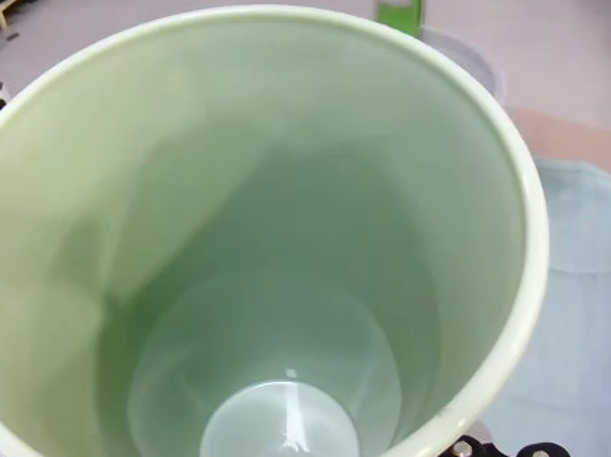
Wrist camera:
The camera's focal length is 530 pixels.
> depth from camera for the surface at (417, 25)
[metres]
0.25 m.
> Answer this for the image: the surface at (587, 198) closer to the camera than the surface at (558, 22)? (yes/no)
Yes.
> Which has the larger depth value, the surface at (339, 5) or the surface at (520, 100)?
The surface at (339, 5).
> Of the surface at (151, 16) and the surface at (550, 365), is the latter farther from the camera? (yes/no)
No.
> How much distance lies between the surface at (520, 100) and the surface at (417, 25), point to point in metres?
1.83 m.
